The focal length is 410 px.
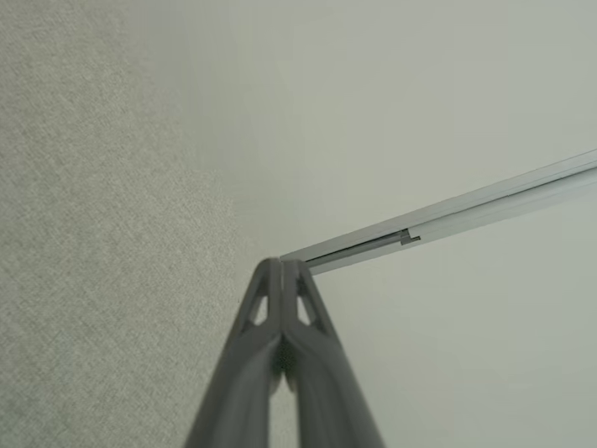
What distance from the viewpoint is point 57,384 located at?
16.6cm

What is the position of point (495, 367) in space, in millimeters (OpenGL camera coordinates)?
(418, -304, -862)

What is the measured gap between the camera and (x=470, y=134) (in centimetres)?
66.8

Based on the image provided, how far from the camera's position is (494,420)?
92.7cm

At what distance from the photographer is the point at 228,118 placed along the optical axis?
703 mm

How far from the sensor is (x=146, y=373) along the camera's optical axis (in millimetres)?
211

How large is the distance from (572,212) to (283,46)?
553 millimetres

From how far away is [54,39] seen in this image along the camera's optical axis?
24.5 centimetres

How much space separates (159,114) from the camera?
33.0 cm

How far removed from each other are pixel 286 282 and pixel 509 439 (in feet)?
3.62

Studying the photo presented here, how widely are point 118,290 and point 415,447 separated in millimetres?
1019

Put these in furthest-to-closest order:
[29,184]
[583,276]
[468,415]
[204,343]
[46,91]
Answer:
[468,415] → [583,276] → [204,343] → [46,91] → [29,184]

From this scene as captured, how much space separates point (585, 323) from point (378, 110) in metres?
0.58

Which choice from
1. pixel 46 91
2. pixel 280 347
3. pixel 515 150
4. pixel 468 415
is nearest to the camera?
pixel 280 347

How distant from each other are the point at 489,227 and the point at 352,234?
0.24 meters

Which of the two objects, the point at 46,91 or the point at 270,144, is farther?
the point at 270,144

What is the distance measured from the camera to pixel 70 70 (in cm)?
24.8

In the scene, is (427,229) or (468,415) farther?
(468,415)

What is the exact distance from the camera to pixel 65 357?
173 millimetres

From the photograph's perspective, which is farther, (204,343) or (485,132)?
(485,132)

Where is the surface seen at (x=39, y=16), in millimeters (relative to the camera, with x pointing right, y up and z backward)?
(-153, 123, -241)

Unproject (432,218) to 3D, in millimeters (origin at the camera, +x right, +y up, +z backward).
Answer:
(240, 11, -742)

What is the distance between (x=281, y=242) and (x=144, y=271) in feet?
1.84
